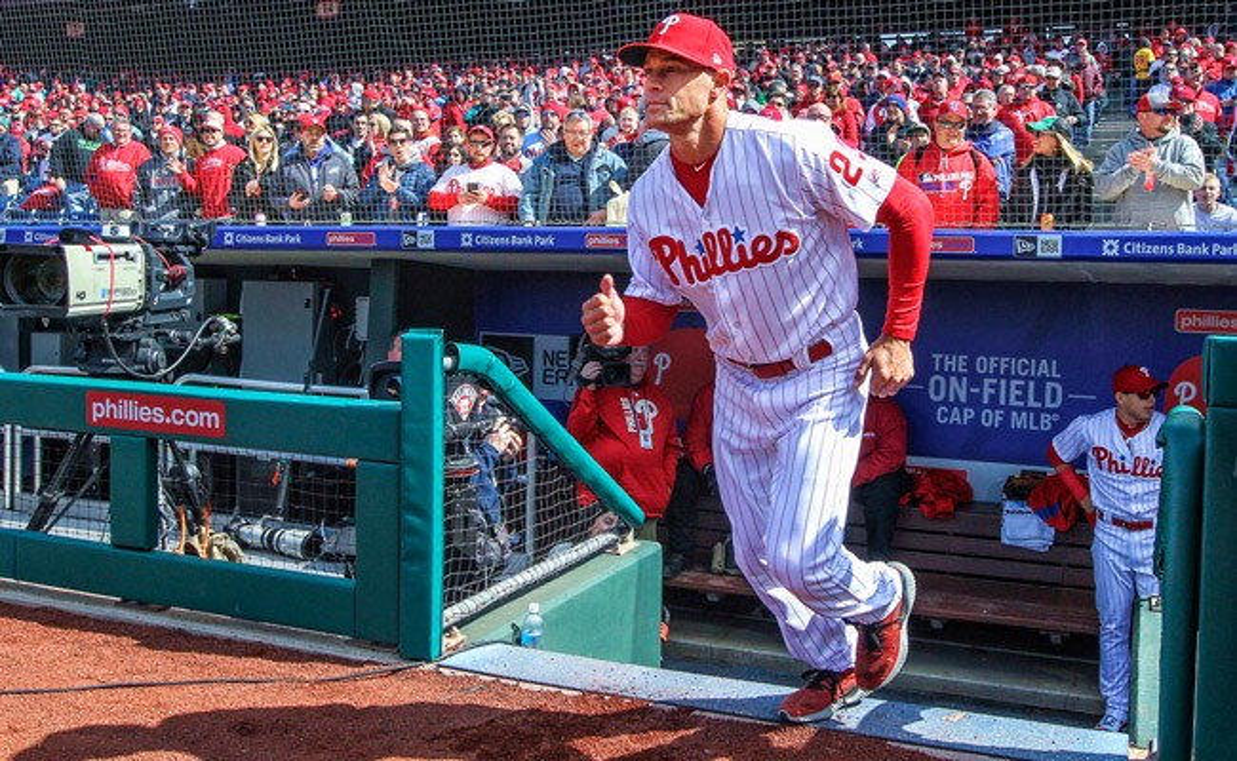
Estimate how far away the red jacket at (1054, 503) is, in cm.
616.8
